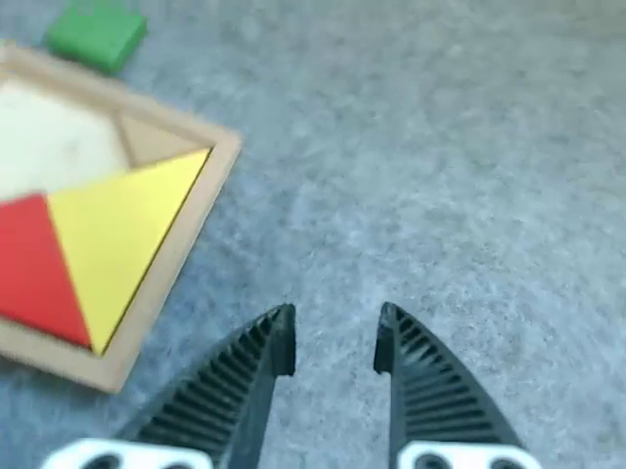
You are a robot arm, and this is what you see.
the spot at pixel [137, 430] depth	81 mm.
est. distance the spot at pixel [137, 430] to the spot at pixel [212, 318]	105 mm.
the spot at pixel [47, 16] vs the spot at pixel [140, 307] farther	The spot at pixel [47, 16].
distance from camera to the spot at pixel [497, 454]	75 mm.
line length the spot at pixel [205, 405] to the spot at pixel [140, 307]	97 mm.
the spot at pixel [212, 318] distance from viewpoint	185 mm.
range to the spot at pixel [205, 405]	89 mm.
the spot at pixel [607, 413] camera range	203 mm.
